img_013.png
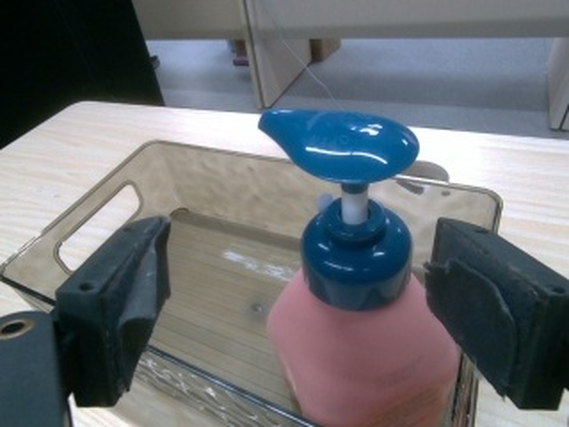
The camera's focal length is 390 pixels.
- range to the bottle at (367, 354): 0.133 metres
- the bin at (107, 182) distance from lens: 0.288 metres
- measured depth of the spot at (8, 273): 0.226 metres
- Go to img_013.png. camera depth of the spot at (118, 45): 1.290 metres
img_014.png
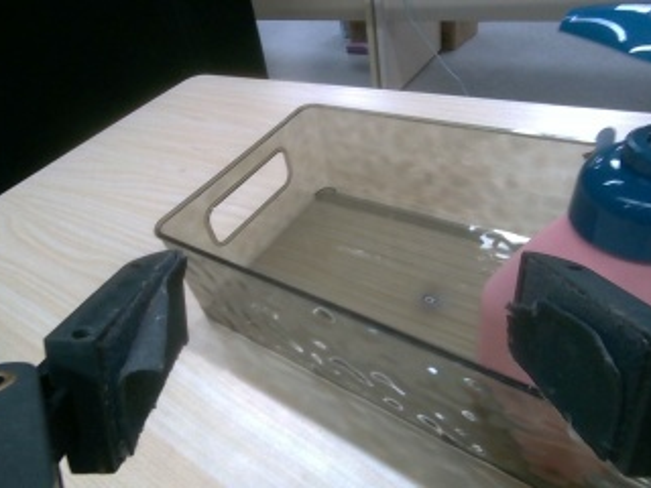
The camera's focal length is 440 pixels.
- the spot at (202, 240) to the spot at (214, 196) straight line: 0.029 metres
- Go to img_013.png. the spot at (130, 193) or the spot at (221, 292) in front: The spot at (221, 292)
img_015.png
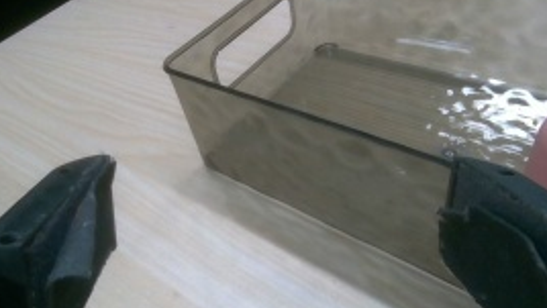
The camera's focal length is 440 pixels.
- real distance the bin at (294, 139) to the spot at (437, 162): 0.064 metres
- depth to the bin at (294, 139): 0.199 metres
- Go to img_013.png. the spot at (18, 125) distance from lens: 1.045 metres
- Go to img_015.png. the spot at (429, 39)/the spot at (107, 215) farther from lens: The spot at (429, 39)
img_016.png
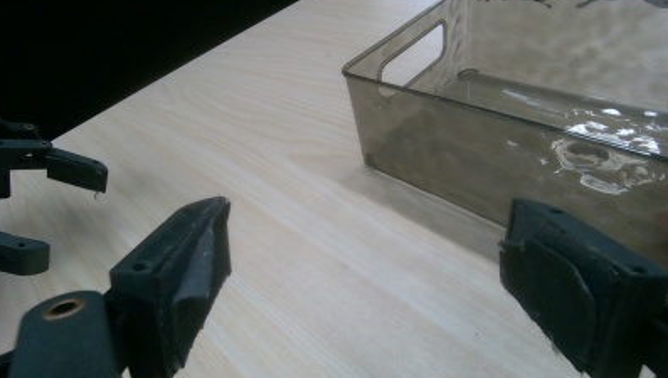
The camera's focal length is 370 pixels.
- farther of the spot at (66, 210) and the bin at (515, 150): The spot at (66, 210)
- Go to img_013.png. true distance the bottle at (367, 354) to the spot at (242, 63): 2.481 metres
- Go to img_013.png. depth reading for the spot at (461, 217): 0.239 metres
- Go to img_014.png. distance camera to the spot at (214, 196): 0.274 metres
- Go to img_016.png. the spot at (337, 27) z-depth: 0.478 metres
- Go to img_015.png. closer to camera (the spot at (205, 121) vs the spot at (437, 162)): The spot at (437, 162)
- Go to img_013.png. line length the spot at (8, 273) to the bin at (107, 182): 0.093 metres
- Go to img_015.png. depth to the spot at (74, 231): 0.076 metres
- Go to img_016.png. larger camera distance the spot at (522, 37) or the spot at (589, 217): The spot at (522, 37)
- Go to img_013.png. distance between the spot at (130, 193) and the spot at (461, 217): 0.313 metres
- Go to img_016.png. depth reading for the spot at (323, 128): 0.320 metres
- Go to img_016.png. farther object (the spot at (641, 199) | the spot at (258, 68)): The spot at (258, 68)
